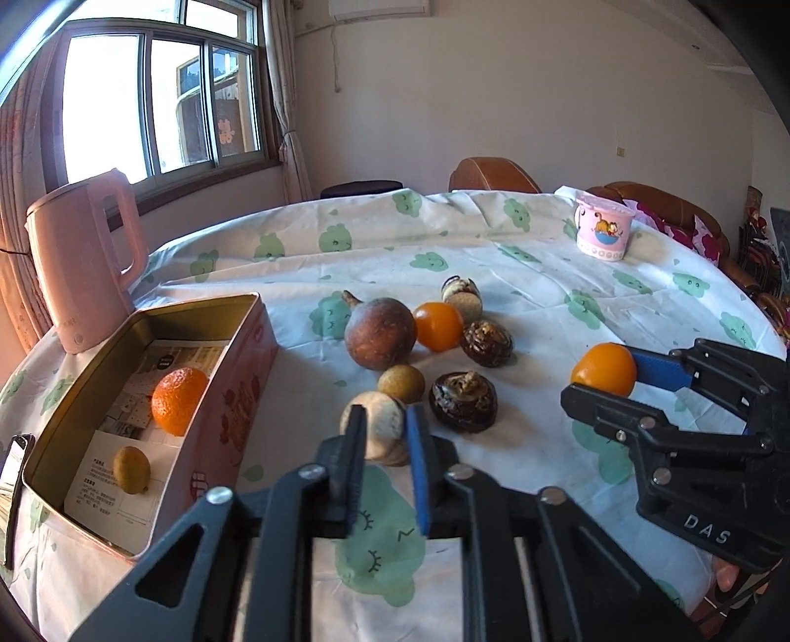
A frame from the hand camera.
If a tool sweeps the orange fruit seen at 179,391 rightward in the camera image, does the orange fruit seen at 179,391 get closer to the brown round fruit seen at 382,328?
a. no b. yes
b. yes
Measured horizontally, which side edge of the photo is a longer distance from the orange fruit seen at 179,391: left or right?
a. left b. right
b. right
